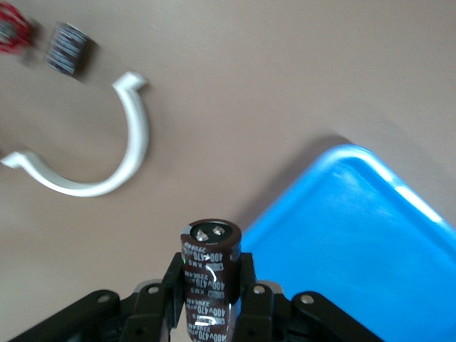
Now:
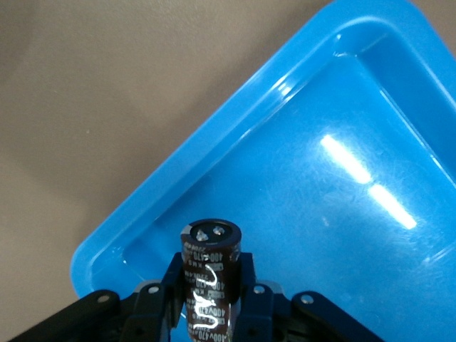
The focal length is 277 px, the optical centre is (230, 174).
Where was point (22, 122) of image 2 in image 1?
[168, 207]
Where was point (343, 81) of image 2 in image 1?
[341, 175]
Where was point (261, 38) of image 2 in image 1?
[296, 157]
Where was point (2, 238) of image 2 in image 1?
[155, 269]
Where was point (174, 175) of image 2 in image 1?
[260, 233]
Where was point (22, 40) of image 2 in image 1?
[170, 167]
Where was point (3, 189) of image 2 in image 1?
[156, 243]
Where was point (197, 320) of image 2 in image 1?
moved
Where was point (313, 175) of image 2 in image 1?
[330, 223]
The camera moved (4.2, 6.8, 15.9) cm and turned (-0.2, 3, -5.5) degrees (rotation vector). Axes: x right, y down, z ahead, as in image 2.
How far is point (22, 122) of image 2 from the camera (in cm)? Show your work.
Same point in image 1: (168, 207)
Lens distortion: small
Corrected for the turn = (168, 207) rotated by (0.2, -3, 5.5) degrees = (150, 200)
Parallax in x = 150 - 22 = 128 px
Pixels from centre = 150 - 230 = -80 px
Depth = (focal length * move right - pixels from centre * move ahead) / parallax = (277 * 4.2 - (-80) * 15.9) / 128 = (1163.4 - (-1272)) / 128 = 2435.4 / 128 = 19.0 cm
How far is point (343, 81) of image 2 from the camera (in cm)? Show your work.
Same point in image 1: (341, 175)
Lens distortion: small
Corrected for the turn = (341, 175) rotated by (0.2, -3, 5.5) degrees = (324, 184)
Parallax in y = 184 - 81 = 103 px
Pixels from centre = 184 - 174 = 10 px
Depth = (focal length * move down - pixels from centre * move ahead) / parallax = (277 * 6.8 - 10 * 15.9) / 103 = (1883.6 - 159) / 103 = 1724.6 / 103 = 16.7 cm
